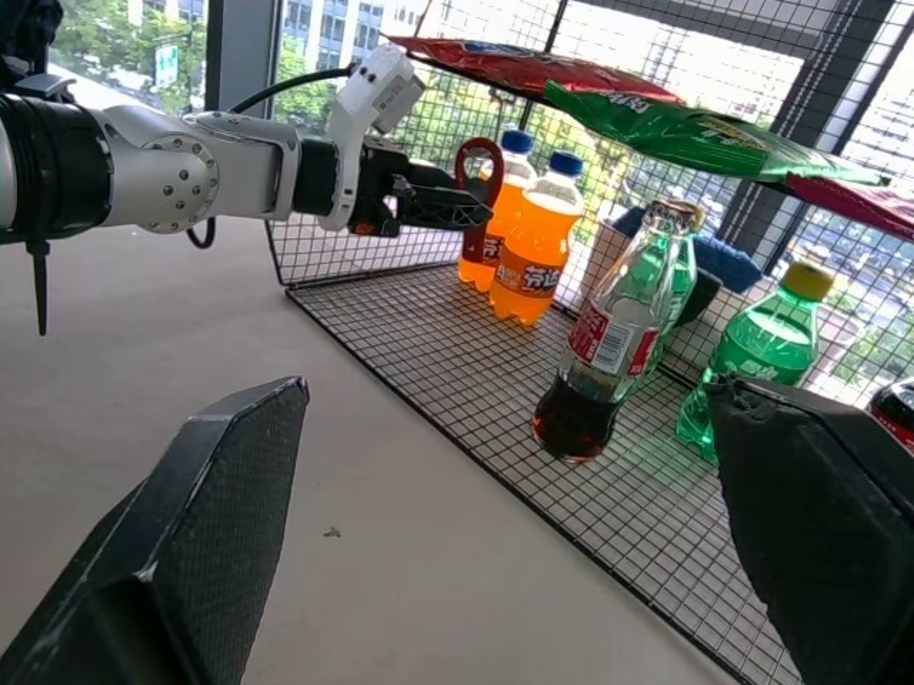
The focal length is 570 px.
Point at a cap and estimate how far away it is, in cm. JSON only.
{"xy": [804, 278], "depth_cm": 35.8}
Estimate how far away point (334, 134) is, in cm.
34.9
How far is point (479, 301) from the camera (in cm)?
55.1
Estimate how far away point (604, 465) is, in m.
0.377
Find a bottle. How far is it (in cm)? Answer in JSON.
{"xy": [534, 250], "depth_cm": 47.8}
